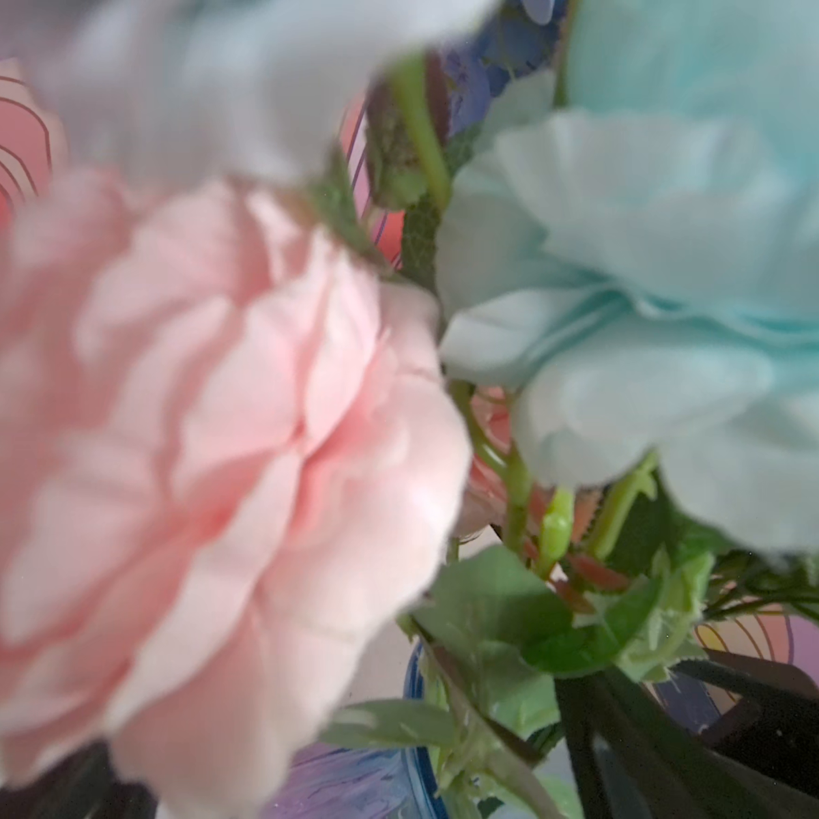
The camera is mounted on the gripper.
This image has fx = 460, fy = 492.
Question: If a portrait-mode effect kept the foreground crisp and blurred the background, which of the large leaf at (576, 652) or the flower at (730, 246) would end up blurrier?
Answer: the large leaf

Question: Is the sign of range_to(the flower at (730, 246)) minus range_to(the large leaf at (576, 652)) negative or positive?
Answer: negative

